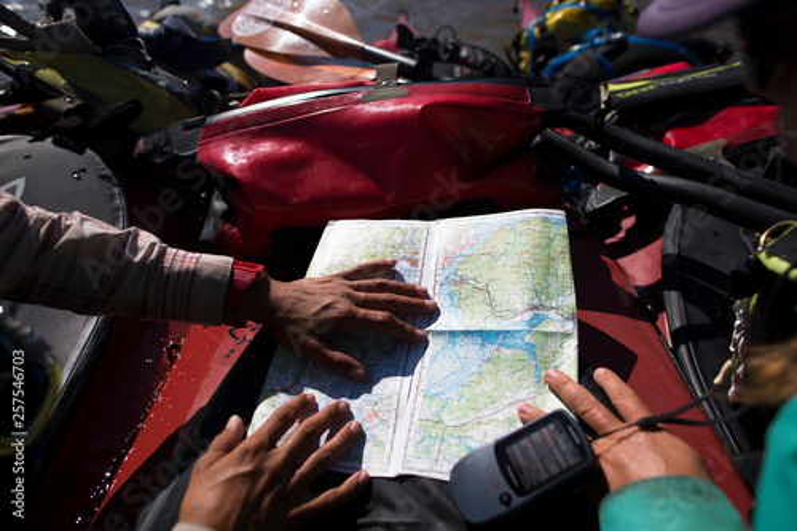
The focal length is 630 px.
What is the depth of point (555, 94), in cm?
75.3
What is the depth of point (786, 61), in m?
0.381
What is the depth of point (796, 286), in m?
0.443
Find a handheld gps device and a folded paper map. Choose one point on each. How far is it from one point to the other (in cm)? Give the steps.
Handheld gps device: at (520, 468), depth ≈ 45.4 cm
Folded paper map: at (461, 346), depth ≈ 57.5 cm
Gap across the image ≈ 7.9 cm
Depth gap = 57.5 - 45.4 = 12.1 cm
Straight-line distance = sqrt(gap across the image^2 + depth gap^2) = sqrt(7.9^2 + 12.1^2) = 14.5 cm
